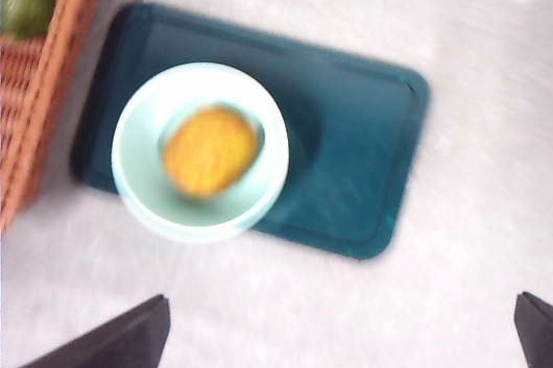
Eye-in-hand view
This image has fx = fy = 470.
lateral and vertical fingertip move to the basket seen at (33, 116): 21.4 centimetres to the left / 0.5 centimetres up
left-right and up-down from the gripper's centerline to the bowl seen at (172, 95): 12.3 centimetres to the left / 1.6 centimetres up
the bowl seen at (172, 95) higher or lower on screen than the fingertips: higher
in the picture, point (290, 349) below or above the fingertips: below
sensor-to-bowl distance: 34.1 centimetres
